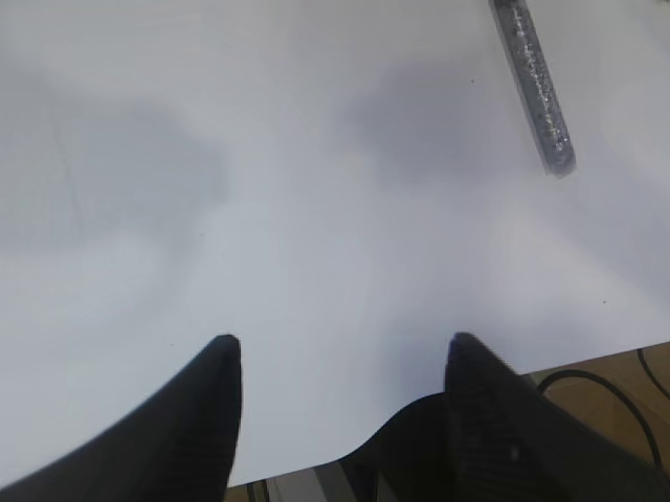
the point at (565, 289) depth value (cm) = 29.5
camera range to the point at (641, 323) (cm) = 30.9
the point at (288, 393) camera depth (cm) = 26.5
